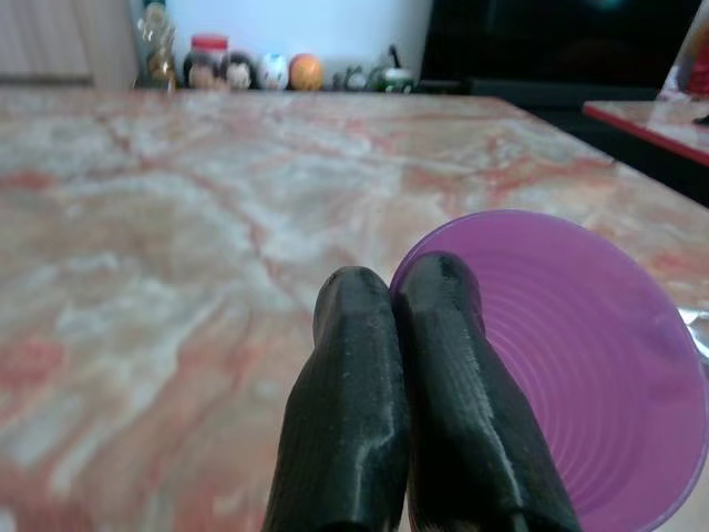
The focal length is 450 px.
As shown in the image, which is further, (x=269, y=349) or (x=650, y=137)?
(x=650, y=137)

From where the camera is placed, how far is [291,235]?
0.423 meters

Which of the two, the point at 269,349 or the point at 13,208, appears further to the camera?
the point at 13,208

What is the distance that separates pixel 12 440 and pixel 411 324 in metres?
0.263

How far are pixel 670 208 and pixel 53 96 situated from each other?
0.909 metres

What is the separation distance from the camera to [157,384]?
0.894 ft

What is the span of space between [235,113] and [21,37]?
41.8 cm

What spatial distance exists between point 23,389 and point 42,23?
78.5 centimetres

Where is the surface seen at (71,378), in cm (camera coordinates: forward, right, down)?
(27.1, -17.5, 7.2)

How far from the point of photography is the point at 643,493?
94 mm

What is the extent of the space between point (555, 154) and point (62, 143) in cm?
69.0

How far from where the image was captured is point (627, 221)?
0.514 metres

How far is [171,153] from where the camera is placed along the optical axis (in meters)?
0.562

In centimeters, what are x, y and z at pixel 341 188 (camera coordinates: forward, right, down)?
(51.7, -1.9, -8.3)

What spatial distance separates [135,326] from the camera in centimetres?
31.0

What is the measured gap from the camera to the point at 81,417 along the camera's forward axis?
0.819 feet

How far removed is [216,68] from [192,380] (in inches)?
47.45

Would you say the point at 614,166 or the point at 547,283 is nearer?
the point at 547,283

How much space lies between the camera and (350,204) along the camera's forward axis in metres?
0.487

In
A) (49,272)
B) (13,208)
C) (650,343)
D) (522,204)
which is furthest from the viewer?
(522,204)

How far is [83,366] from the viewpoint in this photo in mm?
279

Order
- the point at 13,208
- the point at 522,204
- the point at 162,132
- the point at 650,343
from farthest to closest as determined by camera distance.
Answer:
the point at 162,132, the point at 522,204, the point at 13,208, the point at 650,343

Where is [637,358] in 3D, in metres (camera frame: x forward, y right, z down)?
(0.111, 0.070, 0.025)
